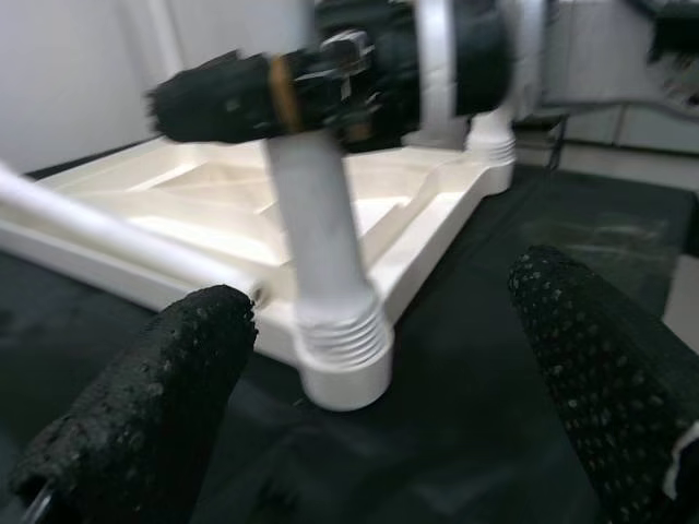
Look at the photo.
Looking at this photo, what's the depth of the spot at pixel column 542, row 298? Roughly 8.9 centimeters
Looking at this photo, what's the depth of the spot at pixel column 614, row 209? Roughly 48.3 centimeters
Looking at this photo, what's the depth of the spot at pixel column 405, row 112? Roughly 16.0 centimeters
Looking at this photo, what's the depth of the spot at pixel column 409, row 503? Roughly 21.2 centimeters
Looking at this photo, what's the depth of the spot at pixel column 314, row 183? Roughly 18.5 centimeters
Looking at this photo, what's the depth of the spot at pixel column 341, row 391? Roughly 24.9 centimeters
